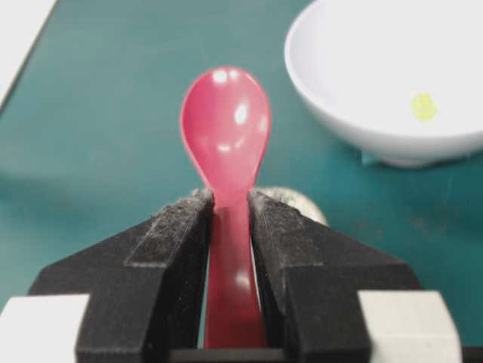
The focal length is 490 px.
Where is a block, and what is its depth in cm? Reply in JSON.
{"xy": [424, 106], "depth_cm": 32.1}
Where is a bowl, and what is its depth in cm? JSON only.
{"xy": [378, 52], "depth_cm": 34.7}
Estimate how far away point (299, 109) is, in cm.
35.8
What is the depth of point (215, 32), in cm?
44.2
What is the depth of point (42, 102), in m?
0.41
